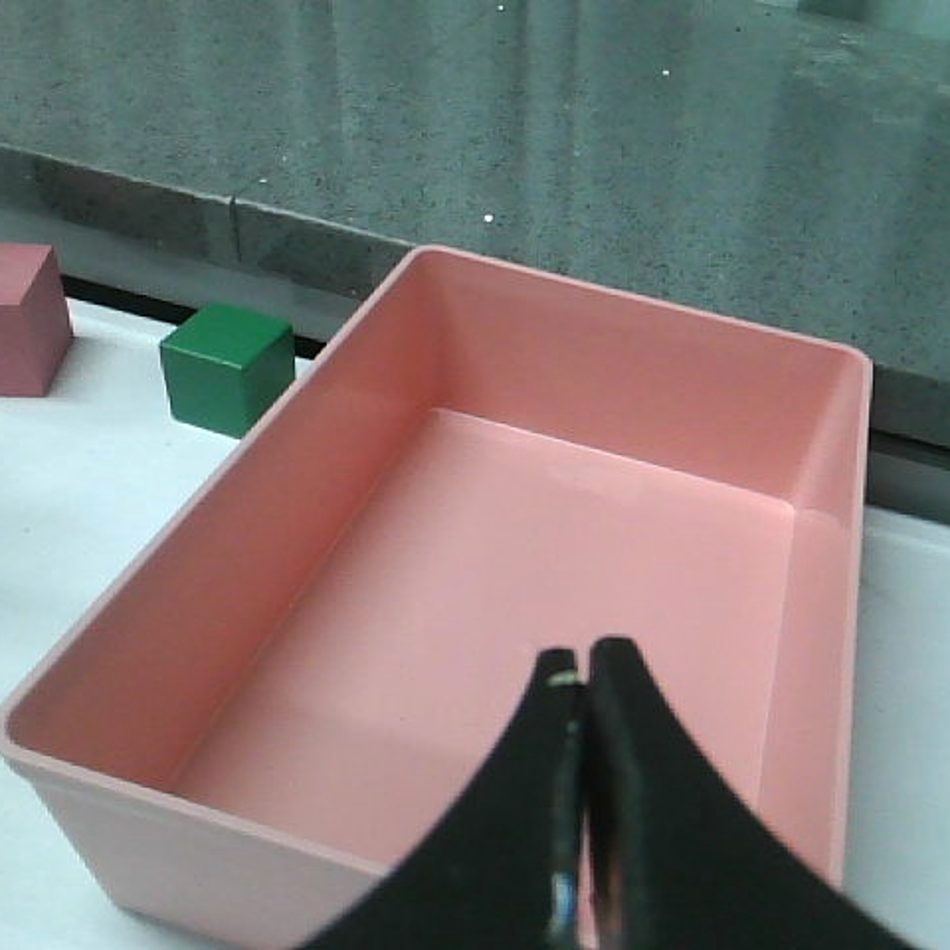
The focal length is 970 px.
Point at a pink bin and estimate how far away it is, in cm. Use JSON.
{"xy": [212, 596], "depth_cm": 36.8}
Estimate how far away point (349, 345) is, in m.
0.44
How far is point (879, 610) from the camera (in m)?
0.49
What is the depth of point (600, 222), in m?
0.58
